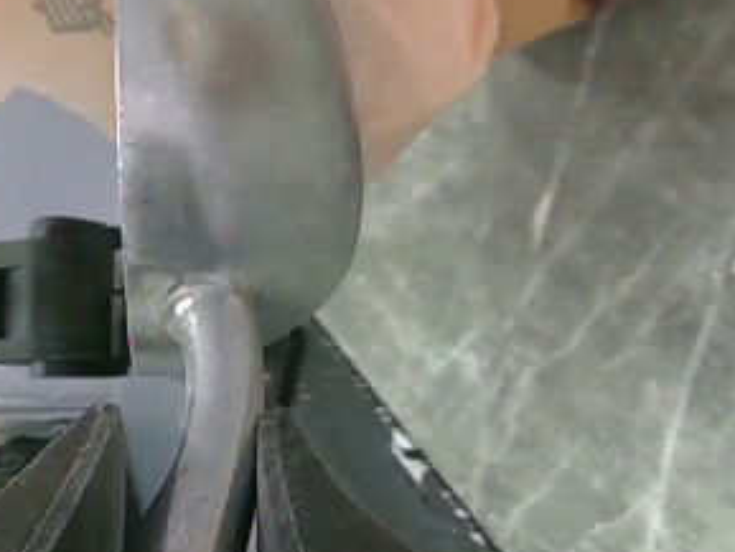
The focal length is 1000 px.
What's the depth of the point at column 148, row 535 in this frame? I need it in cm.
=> 12.2 centimeters
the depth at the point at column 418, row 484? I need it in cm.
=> 41.3 centimeters
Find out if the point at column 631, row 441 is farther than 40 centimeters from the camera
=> no
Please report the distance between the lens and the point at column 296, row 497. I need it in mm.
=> 103 millimeters
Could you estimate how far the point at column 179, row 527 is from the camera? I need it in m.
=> 0.121 meters
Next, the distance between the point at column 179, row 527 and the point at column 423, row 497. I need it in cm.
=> 29.6 centimeters
